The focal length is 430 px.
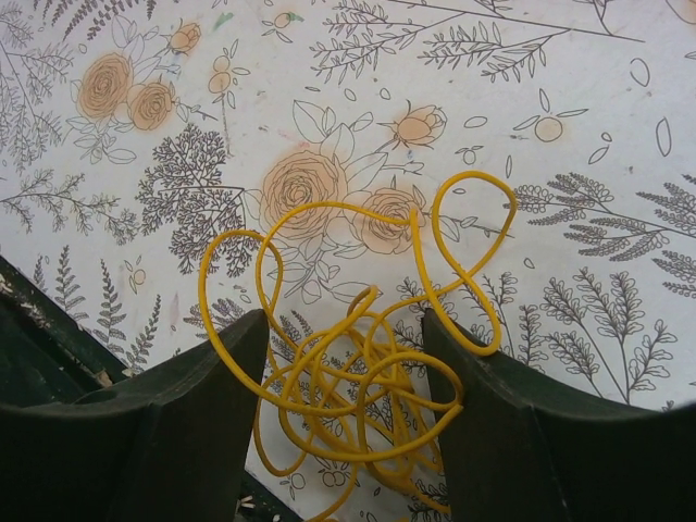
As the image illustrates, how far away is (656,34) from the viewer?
143 mm

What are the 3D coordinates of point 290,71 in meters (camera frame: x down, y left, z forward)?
(-0.088, 0.026, 0.193)

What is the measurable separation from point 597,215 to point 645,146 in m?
0.027

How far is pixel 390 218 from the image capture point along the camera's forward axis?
0.164m

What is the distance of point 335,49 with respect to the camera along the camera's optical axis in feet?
0.613

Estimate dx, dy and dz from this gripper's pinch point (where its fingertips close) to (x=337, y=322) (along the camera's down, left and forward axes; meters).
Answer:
(0.003, 0.003, 0.016)

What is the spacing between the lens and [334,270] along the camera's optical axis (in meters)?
0.170

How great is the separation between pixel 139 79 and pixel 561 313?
23.3cm

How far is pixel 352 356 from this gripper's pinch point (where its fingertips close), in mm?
19

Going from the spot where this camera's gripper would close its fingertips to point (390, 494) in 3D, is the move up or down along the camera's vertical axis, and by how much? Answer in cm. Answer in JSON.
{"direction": "down", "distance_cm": 6.1}

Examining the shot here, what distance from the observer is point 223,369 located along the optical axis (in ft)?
0.321

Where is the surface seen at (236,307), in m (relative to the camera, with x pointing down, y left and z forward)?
(0.018, 0.048, 0.183)

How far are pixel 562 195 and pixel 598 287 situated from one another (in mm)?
33

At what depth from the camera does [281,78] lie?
0.194 meters

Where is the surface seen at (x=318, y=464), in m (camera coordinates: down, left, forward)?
(0.074, 0.011, 0.159)

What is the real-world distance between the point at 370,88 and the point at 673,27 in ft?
0.348

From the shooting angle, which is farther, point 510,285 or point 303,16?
point 303,16

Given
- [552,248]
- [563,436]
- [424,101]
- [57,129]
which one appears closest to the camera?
[563,436]

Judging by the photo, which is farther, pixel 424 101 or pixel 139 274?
pixel 139 274

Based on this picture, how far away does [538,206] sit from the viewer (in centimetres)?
14.7

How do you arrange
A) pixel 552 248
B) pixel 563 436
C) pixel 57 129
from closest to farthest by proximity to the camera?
pixel 563 436 → pixel 552 248 → pixel 57 129

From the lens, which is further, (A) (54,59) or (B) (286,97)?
(A) (54,59)

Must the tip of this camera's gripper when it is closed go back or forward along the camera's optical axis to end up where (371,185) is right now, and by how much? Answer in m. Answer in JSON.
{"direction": "forward", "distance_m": 0.021}

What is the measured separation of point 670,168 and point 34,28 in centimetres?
35.2

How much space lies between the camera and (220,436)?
95 mm

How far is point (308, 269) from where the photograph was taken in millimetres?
174

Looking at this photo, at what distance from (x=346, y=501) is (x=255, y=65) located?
0.191 metres
